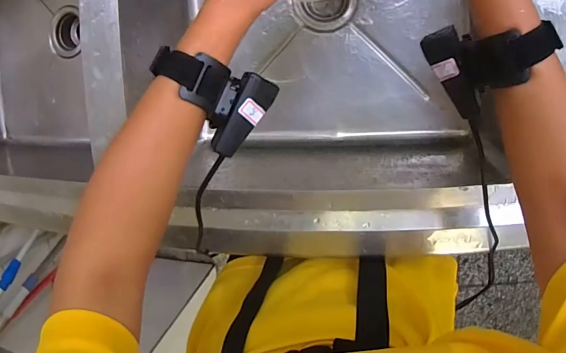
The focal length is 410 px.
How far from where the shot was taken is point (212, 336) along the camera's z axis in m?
0.483

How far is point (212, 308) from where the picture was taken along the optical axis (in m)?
0.527

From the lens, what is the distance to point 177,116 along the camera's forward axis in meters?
0.270

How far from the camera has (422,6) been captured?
1.989 ft

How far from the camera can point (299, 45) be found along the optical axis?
2.174 feet

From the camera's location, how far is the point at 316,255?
20.55 inches

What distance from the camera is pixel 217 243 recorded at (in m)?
0.520

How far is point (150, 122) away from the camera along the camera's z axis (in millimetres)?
263

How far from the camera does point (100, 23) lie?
1.532 feet
